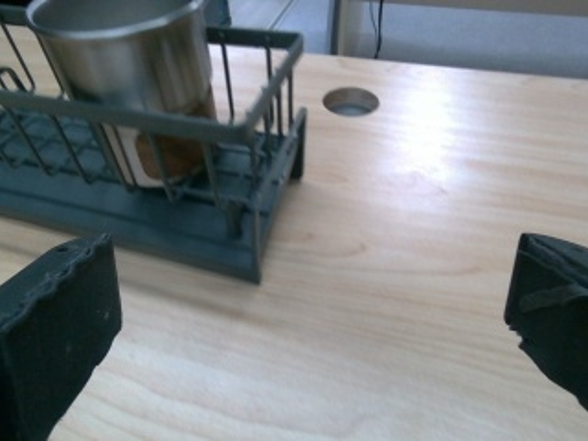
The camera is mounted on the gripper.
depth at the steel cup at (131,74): 6.4 in
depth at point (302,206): 10.6 in
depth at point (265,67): 16.0 in
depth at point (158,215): 9.3 in
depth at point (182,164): 8.1 in
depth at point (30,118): 10.8 in
